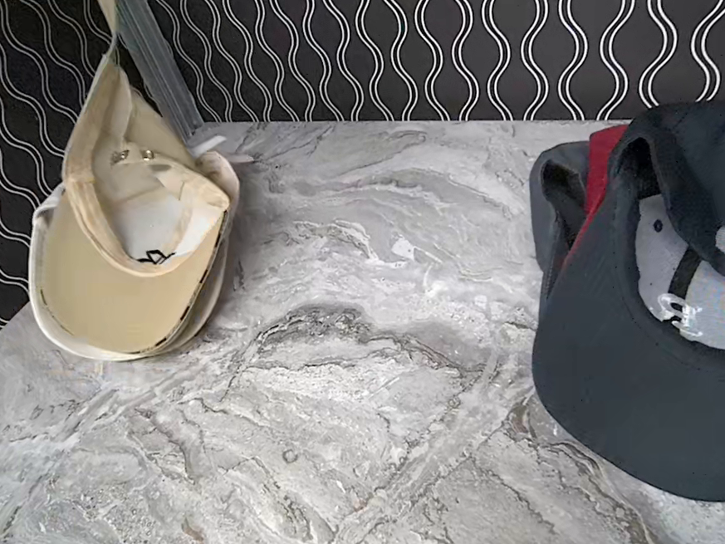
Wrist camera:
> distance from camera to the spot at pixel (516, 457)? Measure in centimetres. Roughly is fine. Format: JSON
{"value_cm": 39}
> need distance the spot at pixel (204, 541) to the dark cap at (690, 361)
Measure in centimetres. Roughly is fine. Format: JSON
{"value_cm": 35}
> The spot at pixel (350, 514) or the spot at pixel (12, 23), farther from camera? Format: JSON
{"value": "spot at pixel (12, 23)"}
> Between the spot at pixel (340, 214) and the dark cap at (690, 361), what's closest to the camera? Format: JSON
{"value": "dark cap at (690, 361)"}
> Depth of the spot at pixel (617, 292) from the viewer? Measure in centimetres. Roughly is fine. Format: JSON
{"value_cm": 35}
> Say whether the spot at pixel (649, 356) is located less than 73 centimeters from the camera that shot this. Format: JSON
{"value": true}
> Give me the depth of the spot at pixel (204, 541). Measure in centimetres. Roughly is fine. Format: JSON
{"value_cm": 40}
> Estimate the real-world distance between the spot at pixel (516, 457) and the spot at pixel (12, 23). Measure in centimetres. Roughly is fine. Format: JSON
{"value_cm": 80}
